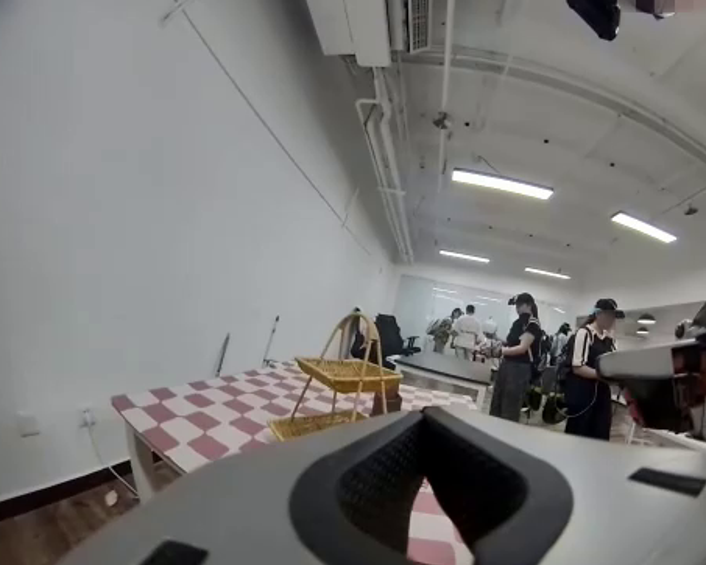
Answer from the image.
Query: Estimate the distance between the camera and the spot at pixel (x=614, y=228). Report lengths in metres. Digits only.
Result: 2.47
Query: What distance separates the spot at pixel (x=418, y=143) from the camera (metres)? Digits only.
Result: 3.09
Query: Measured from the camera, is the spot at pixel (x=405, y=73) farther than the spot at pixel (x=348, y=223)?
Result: no
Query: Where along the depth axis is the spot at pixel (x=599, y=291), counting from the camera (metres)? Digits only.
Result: 3.32
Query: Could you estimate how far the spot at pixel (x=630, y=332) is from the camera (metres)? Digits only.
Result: 2.63
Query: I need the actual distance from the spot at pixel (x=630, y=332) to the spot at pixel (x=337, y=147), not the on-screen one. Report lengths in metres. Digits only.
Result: 6.31
